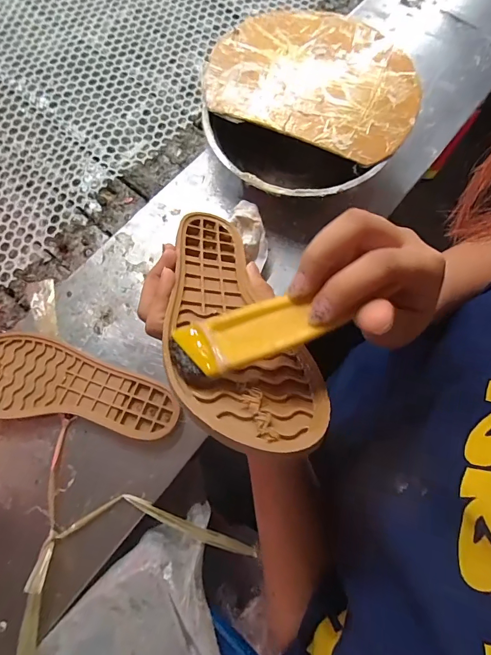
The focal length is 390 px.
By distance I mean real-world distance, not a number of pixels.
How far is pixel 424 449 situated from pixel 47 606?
0.35m

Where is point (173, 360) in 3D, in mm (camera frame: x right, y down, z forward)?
(-38, 15, 215)

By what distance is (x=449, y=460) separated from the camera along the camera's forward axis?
209 millimetres

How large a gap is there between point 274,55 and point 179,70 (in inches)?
6.92

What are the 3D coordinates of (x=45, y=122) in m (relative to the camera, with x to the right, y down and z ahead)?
(-0.271, -0.285, 0.515)

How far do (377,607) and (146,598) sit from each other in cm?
22.0

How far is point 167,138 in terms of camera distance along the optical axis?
0.51 m

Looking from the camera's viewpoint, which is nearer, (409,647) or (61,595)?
(409,647)

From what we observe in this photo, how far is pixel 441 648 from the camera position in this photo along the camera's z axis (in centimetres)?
16.5

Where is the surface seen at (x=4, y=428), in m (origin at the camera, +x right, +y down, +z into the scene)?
(-0.236, 0.094, 0.403)

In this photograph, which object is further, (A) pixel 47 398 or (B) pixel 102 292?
(B) pixel 102 292

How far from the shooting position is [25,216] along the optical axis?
47.8 centimetres

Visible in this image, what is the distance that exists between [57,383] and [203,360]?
0.26m

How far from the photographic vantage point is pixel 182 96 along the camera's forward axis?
20.68 inches

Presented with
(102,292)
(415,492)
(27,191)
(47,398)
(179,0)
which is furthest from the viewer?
(179,0)

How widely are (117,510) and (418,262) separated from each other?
1.126 feet

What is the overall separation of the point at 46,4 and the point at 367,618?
0.82 m

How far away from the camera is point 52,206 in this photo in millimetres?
479

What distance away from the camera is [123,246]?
44.8 cm

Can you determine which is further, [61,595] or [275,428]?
[61,595]

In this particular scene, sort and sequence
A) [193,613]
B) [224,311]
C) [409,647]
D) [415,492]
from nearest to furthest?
[409,647]
[415,492]
[224,311]
[193,613]

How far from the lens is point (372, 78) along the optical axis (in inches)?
16.29

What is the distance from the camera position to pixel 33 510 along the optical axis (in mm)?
382
